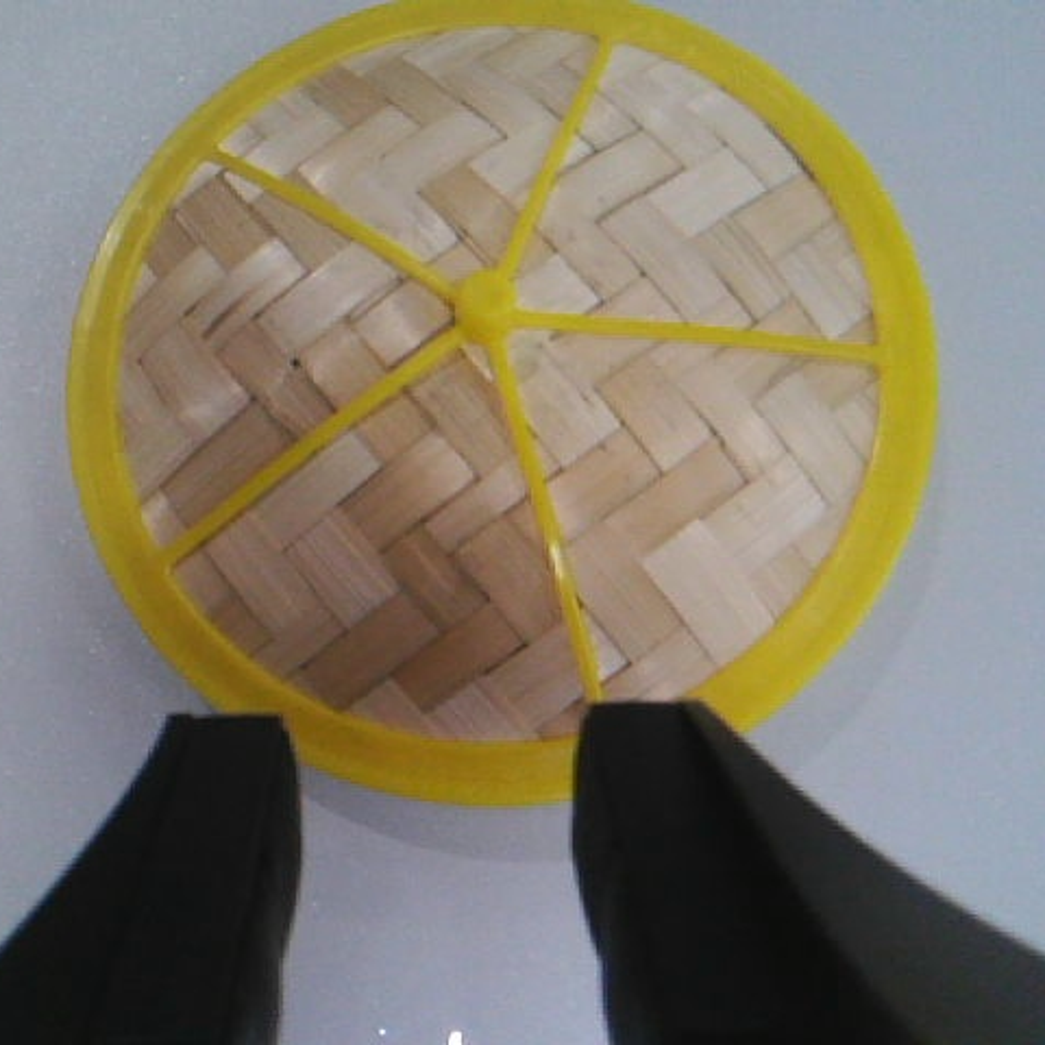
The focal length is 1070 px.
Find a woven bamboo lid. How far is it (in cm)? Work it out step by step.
Position in the image: (503, 358)
Edge pixels: (72, 400), (930, 400)
Apparent span = 930 − 72 = 858 px
Real span ≈ 21.6 cm
Distance = focal length × real span / apparent span = 1070 × 21.6 / 858 = 26.9 cm
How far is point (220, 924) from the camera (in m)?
0.08
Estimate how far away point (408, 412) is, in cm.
25.4
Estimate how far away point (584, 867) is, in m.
0.11
